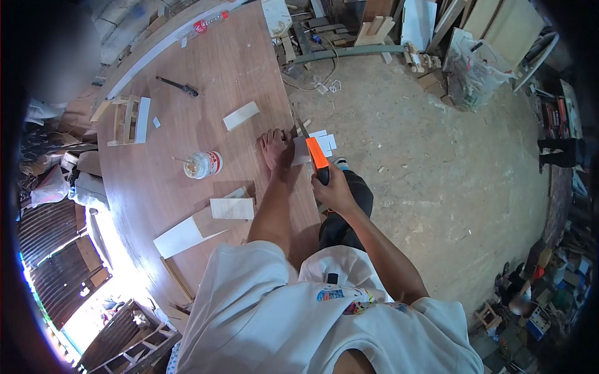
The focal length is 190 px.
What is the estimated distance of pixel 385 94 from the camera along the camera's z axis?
1191 millimetres

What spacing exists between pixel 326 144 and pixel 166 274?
3.257 ft

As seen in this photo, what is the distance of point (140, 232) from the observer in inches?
26.81

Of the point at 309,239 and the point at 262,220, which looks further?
the point at 309,239

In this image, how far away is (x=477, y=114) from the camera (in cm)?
113.0

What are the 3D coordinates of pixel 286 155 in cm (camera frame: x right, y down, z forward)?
(-6.5, -10.8, 52.8)

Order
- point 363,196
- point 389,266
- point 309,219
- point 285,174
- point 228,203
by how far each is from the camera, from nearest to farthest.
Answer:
point 389,266 < point 285,174 < point 228,203 < point 309,219 < point 363,196

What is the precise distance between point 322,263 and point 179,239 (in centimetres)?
59.7

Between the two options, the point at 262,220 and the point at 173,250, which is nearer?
the point at 262,220

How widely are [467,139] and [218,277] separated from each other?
75.32 inches

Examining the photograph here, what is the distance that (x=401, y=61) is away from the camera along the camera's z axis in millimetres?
1096

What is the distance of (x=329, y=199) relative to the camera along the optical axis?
37.5cm

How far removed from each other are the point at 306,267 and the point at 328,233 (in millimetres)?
112

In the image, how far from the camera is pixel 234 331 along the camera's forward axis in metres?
0.130

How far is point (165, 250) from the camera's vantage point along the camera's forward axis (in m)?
0.680

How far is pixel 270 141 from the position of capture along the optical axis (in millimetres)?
519

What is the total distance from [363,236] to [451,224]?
63.80 inches

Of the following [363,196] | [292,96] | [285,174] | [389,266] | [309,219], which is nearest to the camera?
[389,266]

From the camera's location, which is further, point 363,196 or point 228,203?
point 363,196

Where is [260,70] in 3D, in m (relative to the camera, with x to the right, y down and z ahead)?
(-0.162, -0.400, 0.518)

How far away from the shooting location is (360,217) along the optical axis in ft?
1.231

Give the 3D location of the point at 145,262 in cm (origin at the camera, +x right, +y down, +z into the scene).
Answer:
(-93.4, 39.0, 73.1)

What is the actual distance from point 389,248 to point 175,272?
3.113ft
